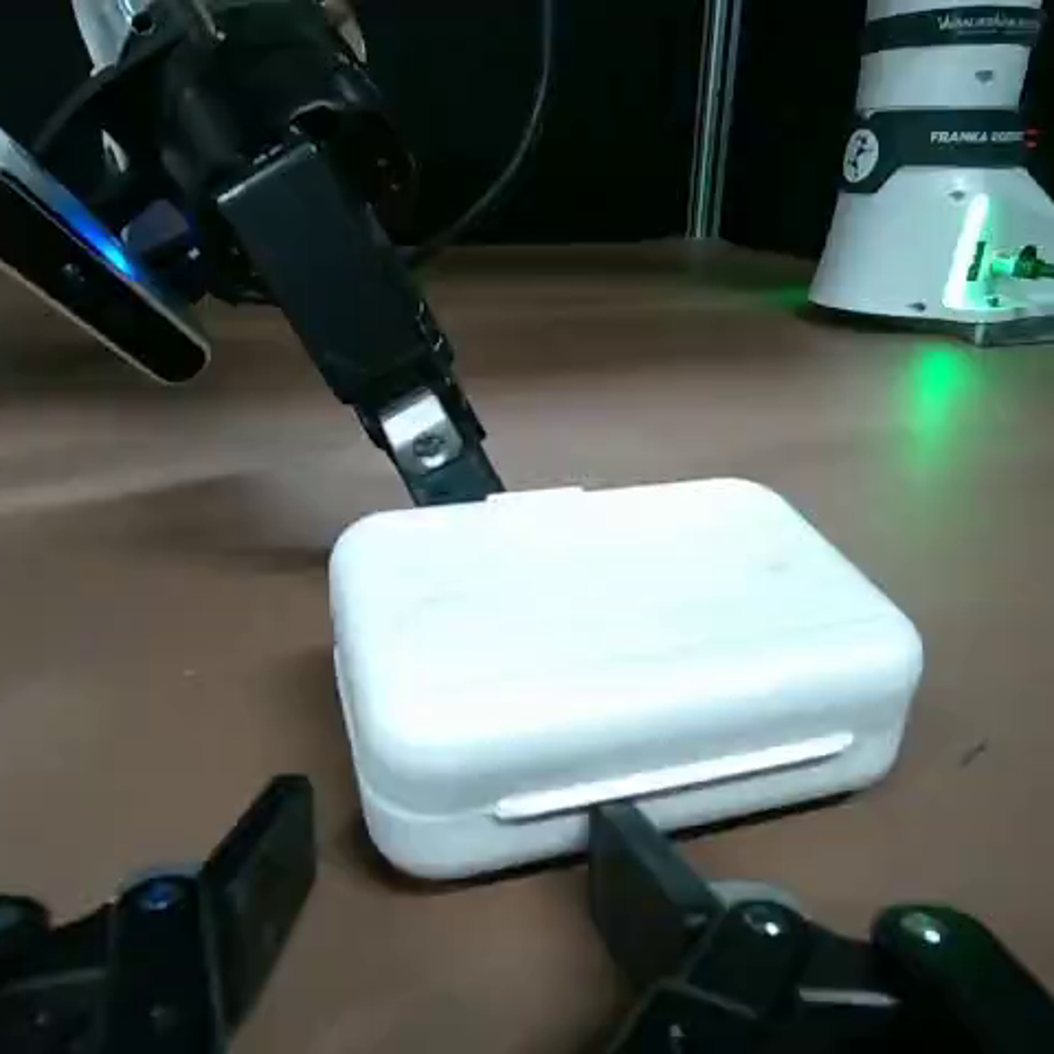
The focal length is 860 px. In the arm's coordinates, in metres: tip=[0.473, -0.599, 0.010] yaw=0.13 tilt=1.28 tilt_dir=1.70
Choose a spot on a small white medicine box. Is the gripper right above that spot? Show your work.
Small white medicine box: pixel (552, 653)
Going straight down, the gripper lands at: (459, 815)
Error right in the image ≈ 0.017 m
Error up in the image ≈ 0.009 m
Image right, in the arm's axes = (cos(yaw), sin(yaw)) = (cos(0.13), sin(0.13)) = (0.992, 0.130)
Image up, in the arm's axes = (-sin(yaw), cos(yaw)) = (-0.130, 0.992)
Move = error right * image right + error up * image up = 0.017 * (0.992, 0.130) + 0.009 * (-0.130, 0.992) = (0.016, 0.011) m
New position = tip + move = (0.473, -0.599) + (0.016, 0.011) = (0.489, -0.588) m
Distance to move = sqrt(0.016^2 + 0.011^2) = 0.019 m
Lined up (within 0.02 m)? 0.019 < 0.02, so yes
